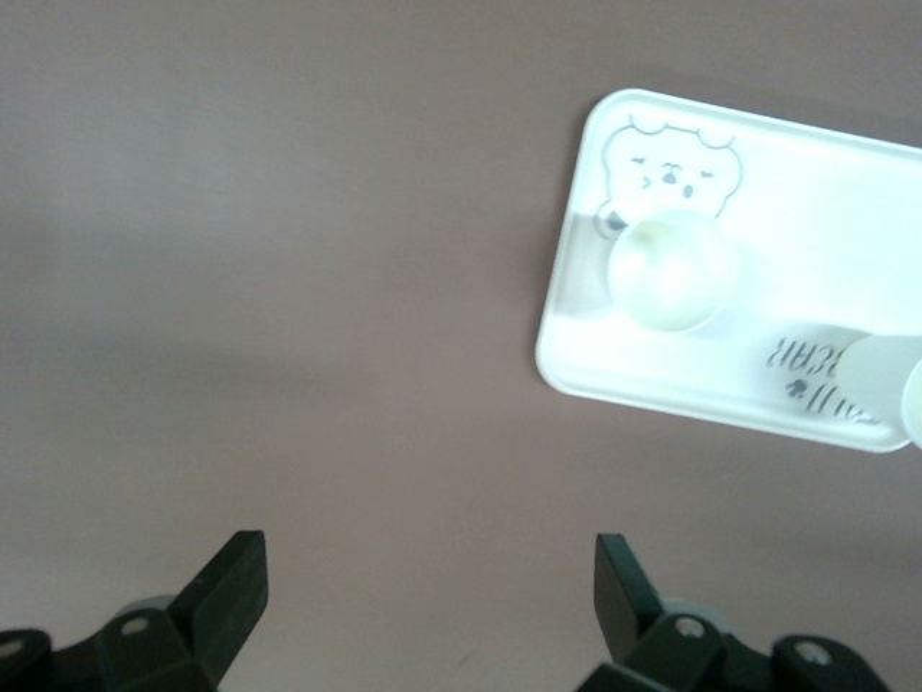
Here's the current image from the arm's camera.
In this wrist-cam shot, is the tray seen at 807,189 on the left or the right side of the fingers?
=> Right.
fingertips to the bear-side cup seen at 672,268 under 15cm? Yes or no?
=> No.
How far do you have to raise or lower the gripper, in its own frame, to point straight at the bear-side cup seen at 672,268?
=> 10.1cm up.
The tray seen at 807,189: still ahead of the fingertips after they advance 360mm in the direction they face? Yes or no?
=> No.
